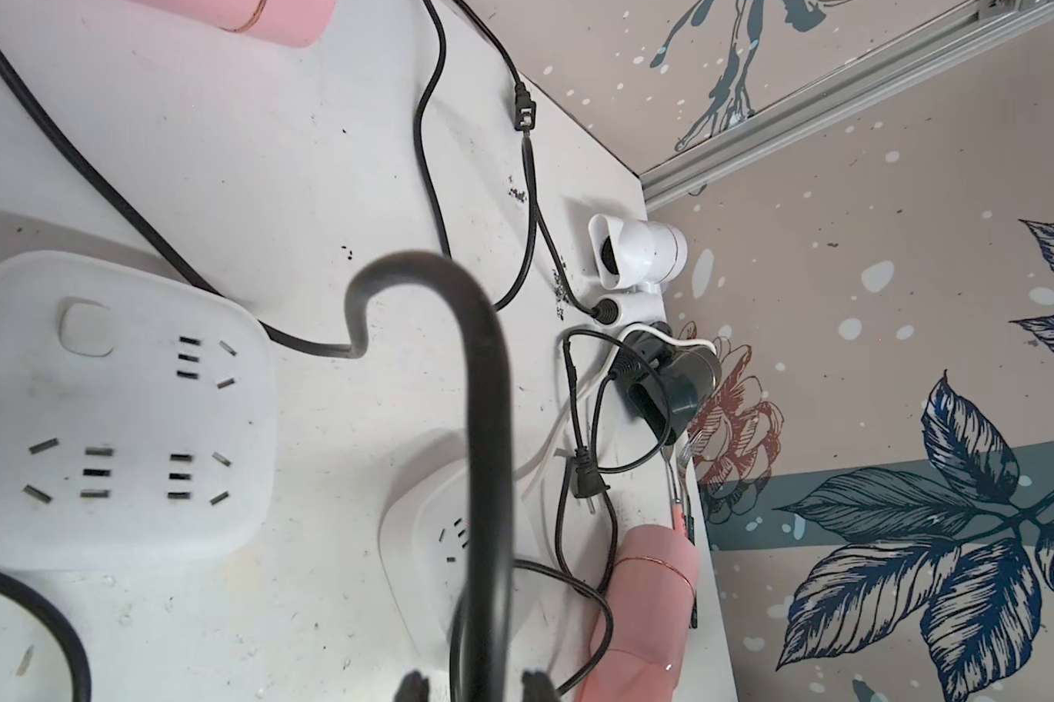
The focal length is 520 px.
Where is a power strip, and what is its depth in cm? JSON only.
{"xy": [97, 407], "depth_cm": 16.9}
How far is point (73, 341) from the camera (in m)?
0.168
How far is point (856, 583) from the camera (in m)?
0.605
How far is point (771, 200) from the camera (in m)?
0.692
